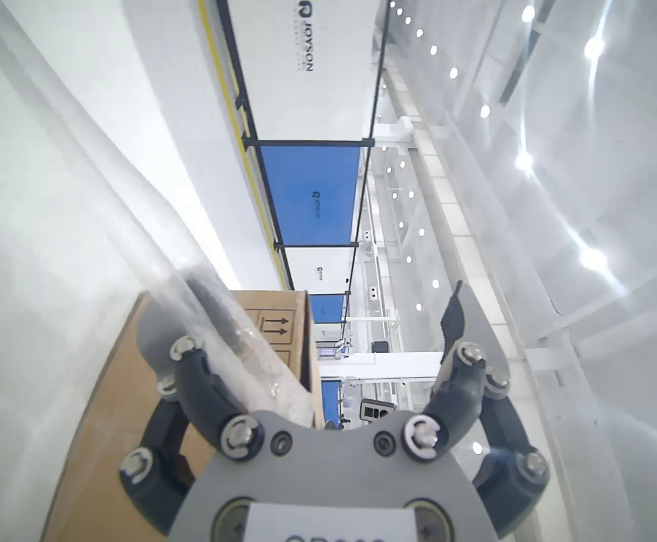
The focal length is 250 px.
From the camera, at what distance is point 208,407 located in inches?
2.58

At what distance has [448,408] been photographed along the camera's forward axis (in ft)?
0.215

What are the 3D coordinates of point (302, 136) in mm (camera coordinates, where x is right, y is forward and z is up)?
(-288, 2171, 1208)

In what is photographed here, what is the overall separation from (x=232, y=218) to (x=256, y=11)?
1373 mm

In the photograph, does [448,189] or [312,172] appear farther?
[448,189]

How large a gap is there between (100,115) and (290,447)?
10.78 inches

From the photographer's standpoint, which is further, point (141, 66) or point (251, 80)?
point (251, 80)

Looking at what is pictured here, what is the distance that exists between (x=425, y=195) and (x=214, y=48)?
810.0 cm

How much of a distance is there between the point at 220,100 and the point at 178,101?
1.863ft

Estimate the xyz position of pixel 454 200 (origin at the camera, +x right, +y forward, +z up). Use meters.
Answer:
(3.816, 7.773, 2.255)

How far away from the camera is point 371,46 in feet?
5.255

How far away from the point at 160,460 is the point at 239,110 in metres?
2.539

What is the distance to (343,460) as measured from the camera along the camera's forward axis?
56 millimetres

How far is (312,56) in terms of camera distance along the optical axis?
1.657 metres

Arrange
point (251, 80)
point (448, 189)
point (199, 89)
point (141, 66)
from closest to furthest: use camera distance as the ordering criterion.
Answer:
point (141, 66), point (199, 89), point (251, 80), point (448, 189)

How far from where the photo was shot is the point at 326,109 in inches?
77.45

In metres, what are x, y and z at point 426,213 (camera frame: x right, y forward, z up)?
(3.192, 8.545, 2.035)

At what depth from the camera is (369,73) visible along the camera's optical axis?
5.719 feet

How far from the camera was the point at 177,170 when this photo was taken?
286 millimetres

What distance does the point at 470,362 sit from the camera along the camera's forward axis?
79 mm

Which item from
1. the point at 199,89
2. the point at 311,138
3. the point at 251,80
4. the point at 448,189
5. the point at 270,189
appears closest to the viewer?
the point at 199,89

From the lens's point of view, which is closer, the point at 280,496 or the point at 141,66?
the point at 280,496

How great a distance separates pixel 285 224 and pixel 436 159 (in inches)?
293.63
